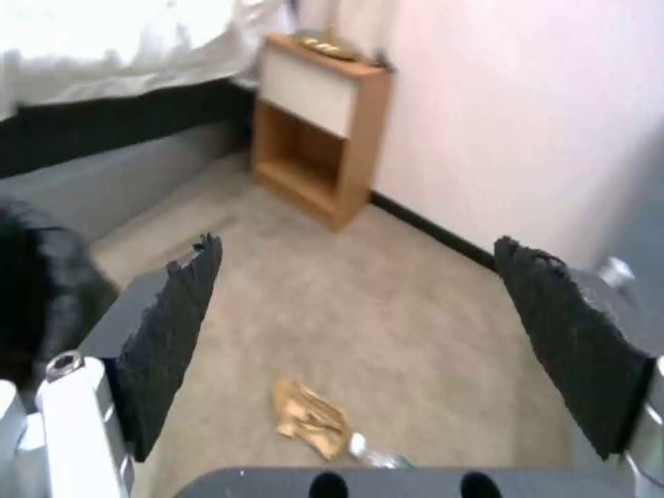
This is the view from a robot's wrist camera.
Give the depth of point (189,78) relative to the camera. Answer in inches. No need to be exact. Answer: 39 in
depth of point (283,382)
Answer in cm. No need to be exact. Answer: 74 cm
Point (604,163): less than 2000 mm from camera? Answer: Yep
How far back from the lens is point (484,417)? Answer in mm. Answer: 827 mm
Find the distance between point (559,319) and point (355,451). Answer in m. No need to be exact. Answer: 0.64 m
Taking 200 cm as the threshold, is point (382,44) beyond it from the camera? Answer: Nope
